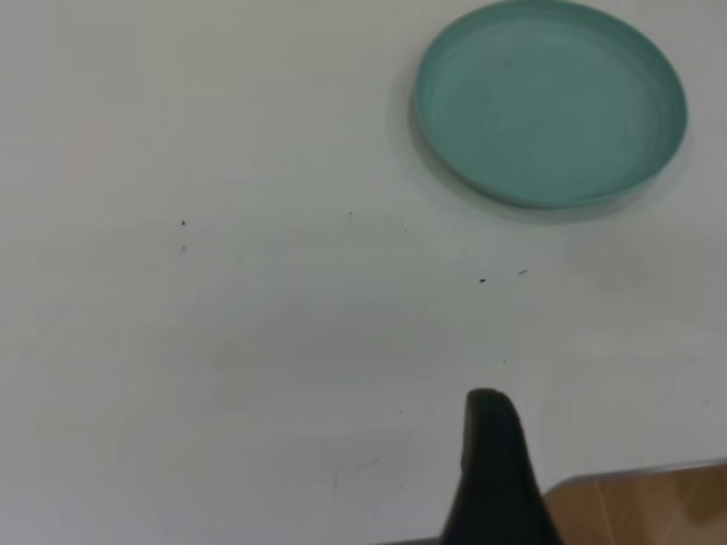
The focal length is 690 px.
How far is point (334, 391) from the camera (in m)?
0.433
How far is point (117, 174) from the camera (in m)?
0.510
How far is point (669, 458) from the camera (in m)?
0.414
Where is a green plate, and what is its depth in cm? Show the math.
Pixel: (553, 107)
Opposite edges: (415, 103), (685, 103)
Size in the image = 685 − 415 = 270 px
Physical size ≈ 19.6 cm
Depth = focal length × physical size / size in the image = 690 × 19.6 / 270 = 50.1 cm
